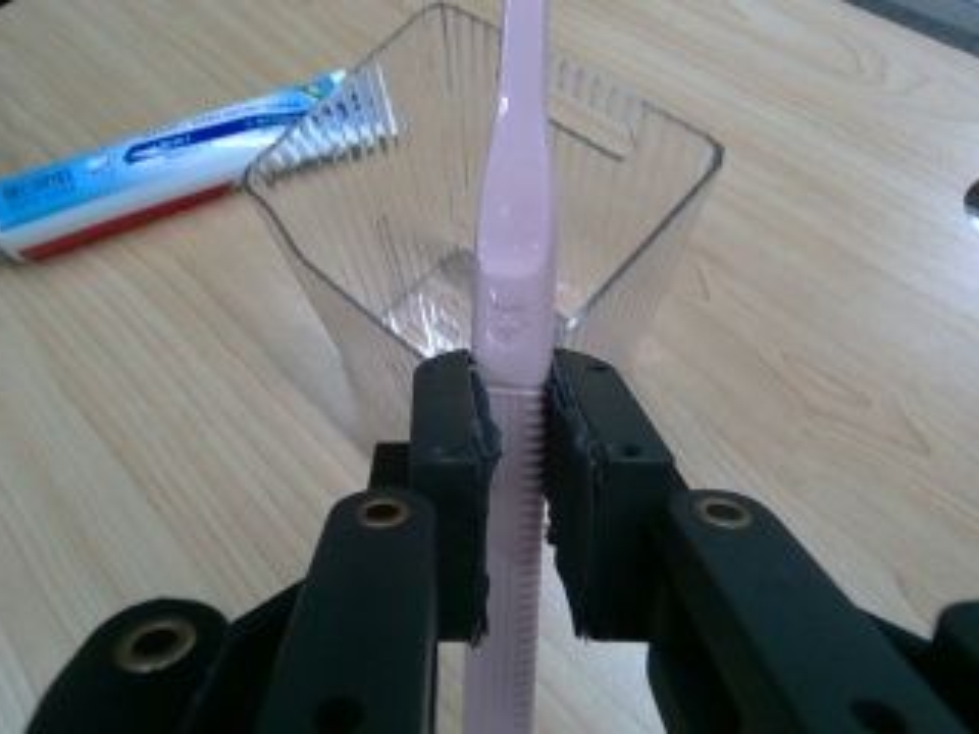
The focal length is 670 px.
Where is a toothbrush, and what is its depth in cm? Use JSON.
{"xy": [512, 316], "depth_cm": 9.6}
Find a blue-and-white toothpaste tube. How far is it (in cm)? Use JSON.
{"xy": [108, 191], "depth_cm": 31.3}
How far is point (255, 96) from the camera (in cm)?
37.8
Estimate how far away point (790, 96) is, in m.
0.342
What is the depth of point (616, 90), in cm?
18.8
